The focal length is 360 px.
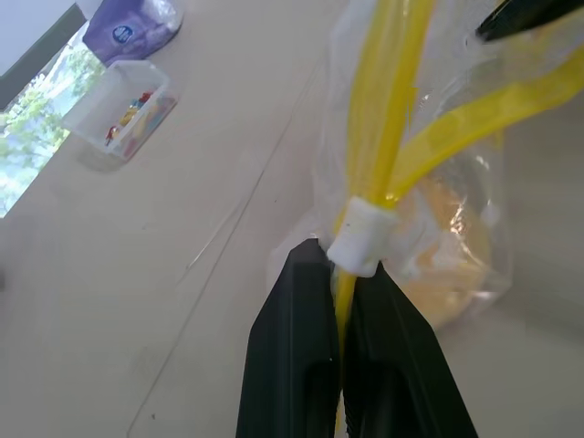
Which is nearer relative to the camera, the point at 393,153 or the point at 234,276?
the point at 393,153

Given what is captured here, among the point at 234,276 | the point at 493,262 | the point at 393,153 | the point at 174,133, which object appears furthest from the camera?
the point at 174,133

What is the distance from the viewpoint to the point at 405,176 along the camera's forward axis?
0.073m

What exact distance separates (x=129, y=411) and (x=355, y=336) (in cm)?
19.8

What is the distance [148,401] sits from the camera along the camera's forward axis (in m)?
0.204

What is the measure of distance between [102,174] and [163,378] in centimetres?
25.7

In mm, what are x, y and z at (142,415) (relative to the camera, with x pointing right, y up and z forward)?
(-83, -109, 201)

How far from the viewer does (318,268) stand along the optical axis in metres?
0.072

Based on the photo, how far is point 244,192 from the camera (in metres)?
0.258

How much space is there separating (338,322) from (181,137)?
0.318 meters

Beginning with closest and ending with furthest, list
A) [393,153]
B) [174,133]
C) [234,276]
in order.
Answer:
[393,153] → [234,276] → [174,133]

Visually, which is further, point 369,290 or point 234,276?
point 234,276

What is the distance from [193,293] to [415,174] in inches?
7.39

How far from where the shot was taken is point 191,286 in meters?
0.235

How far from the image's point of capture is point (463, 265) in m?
0.156

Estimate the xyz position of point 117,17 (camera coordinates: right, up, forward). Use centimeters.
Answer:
(-22.6, 26.7, 46.2)

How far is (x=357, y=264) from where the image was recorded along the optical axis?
2.69 inches

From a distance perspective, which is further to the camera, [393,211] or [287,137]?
[287,137]

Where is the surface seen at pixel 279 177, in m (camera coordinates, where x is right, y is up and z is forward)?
(-0.008, 0.031, 0.247)

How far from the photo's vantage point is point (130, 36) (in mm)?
469

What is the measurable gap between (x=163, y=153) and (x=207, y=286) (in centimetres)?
17.4

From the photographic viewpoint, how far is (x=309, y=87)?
0.286 metres

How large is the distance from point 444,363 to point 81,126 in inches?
17.48
